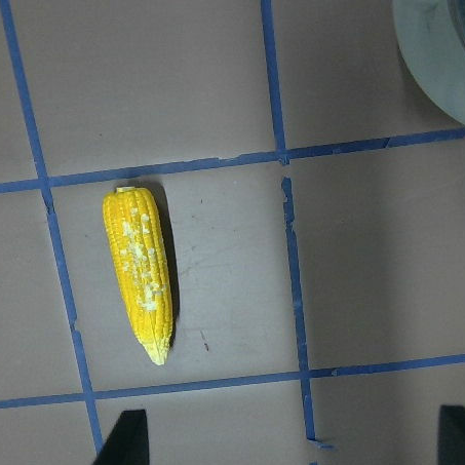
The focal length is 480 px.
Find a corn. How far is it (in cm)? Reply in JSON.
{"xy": [131, 221], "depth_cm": 43.3}
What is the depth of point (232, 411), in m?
0.53
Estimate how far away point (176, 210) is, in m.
0.48
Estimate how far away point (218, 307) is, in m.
0.50
